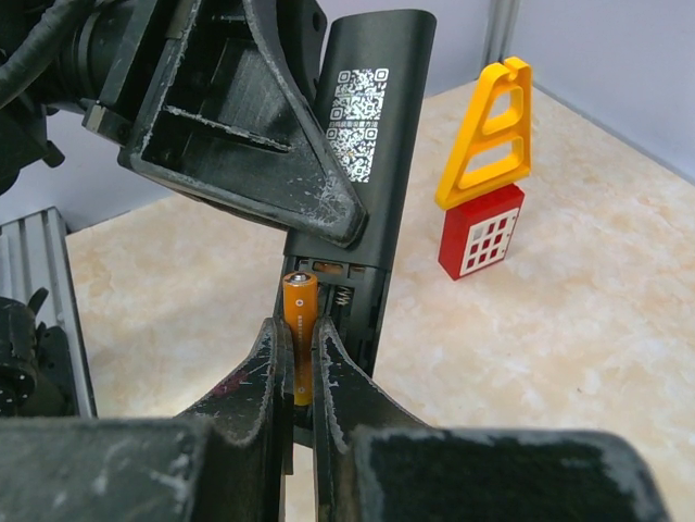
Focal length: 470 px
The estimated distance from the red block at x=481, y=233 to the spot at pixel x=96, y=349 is 0.406 meters.
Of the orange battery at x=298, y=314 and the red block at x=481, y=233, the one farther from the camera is the red block.
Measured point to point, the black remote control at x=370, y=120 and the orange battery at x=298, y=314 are 0.070 meters apart.
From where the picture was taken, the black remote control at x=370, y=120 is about 0.157 meters away.
